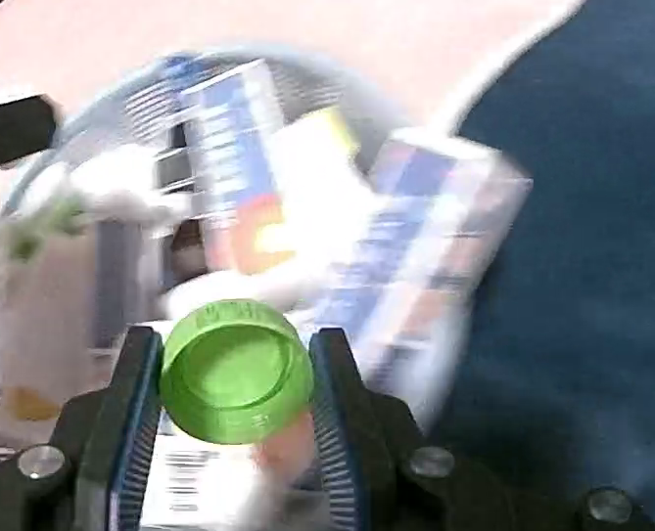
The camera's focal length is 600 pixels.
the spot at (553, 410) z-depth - 25.1 cm
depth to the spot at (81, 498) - 7.4 cm
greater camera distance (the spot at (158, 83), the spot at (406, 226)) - the spot at (158, 83)
